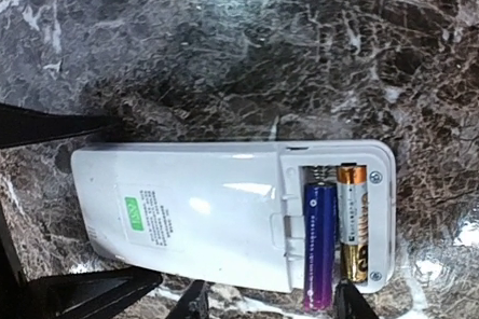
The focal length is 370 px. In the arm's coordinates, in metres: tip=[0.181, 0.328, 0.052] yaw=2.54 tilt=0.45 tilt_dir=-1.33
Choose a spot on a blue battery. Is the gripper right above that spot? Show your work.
Blue battery: at (319, 243)
Where the gripper would land: (297, 251)
Gap right in the image: about 0.008 m
Gap up in the image: about 0.006 m
Image right, in the arm's axes = (cos(yaw), sin(yaw)) = (cos(2.54), sin(2.54)) = (-0.824, 0.566)
Image up, in the arm's axes = (-sin(yaw), cos(yaw)) = (-0.566, -0.824)
Move = gap right * image right + gap up * image up = 0.008 * (-0.824, 0.566) + 0.006 * (-0.566, -0.824) = (-0.010, 0.000) m
New position = tip + move = (0.181, 0.328) + (-0.010, 0.000) = (0.171, 0.328) m
Length of the move = sqrt((-0.010)^2 + 0.000^2) = 0.010 m
Lined up (within 0.02 m)? 0.010 < 0.02, so yes
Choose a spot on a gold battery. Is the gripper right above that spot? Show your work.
Gold battery: at (353, 221)
Where the gripper would land: (297, 251)
Gap right in the image: about 0.018 m
Gap up in the image: about 0.013 m
Image right, in the arm's axes = (cos(yaw), sin(yaw)) = (cos(2.54), sin(2.54)) = (-0.824, 0.566)
Image up, in the arm's axes = (-sin(yaw), cos(yaw)) = (-0.566, -0.824)
Move = gap right * image right + gap up * image up = 0.018 * (-0.824, 0.566) + 0.013 * (-0.566, -0.824) = (-0.022, -0.001) m
New position = tip + move = (0.181, 0.328) + (-0.022, -0.001) = (0.159, 0.327) m
Length of the move = sqrt((-0.022)^2 + (-0.001)^2) = 0.022 m
Lined up (within 0.02 m)? 0.022 >= 0.02, so no
